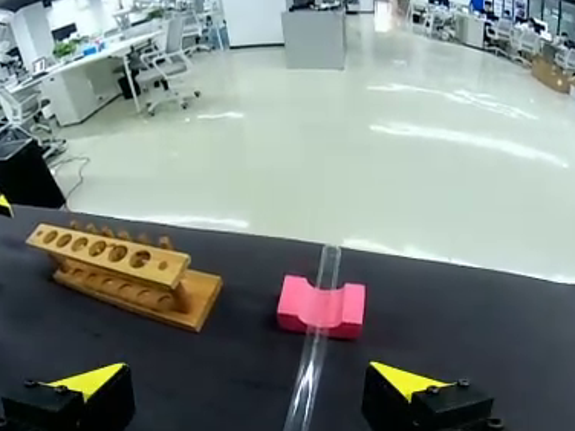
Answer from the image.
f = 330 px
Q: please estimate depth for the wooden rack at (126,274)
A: Looks like 27 centimetres.
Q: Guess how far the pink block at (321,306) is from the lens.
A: The depth is 30 centimetres.
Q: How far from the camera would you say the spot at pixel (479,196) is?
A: Its depth is about 175 centimetres.
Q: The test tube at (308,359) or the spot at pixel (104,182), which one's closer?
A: The test tube at (308,359) is closer to the camera.
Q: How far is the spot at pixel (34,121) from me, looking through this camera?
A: Somewhere near 292 centimetres.
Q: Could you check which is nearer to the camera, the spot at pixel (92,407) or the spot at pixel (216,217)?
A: That would be the spot at pixel (92,407).
